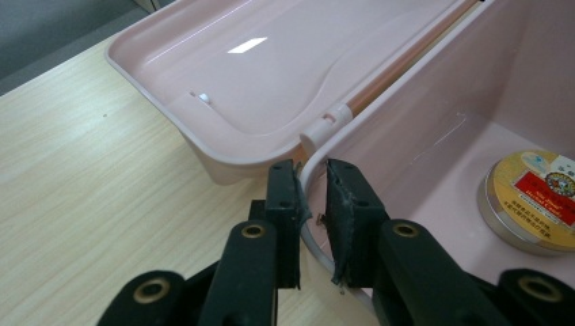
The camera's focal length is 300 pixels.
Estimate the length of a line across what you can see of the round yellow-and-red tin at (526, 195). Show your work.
Physical size: about 7.2 cm
Opposite edges: (526, 151), (526, 250)
Size in pixels = 250 - 151 = 99 px
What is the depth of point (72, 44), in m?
1.469
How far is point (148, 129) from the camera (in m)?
0.284
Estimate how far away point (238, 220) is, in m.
0.229
